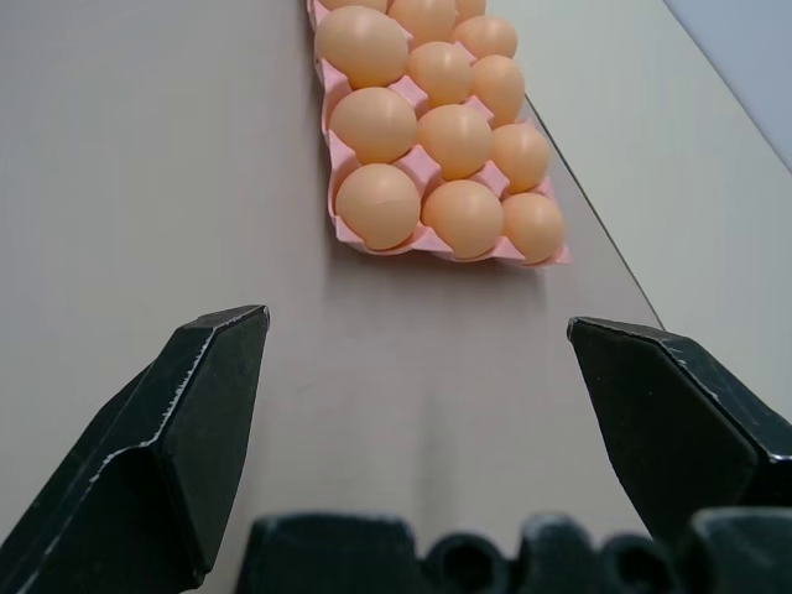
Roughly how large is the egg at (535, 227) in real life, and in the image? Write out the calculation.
True size ≈ 3.6 cm
Endpoints: (515, 196), (553, 254)
Apparent size = √((553 − 515)² + (254 − 196)²) = 69 px
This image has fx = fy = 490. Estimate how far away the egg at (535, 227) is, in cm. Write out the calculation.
Distance from the camera = focal length × true size / apparent size = 490 × 3.6 / 69 = 25.6 cm
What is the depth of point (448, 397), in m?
0.215
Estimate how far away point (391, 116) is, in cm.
23.0
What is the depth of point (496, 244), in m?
0.242
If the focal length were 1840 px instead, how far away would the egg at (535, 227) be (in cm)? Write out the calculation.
Distance from the camera = focal length × true size / apparent size = 1840 × 3.6 / 69 = 96.0 cm
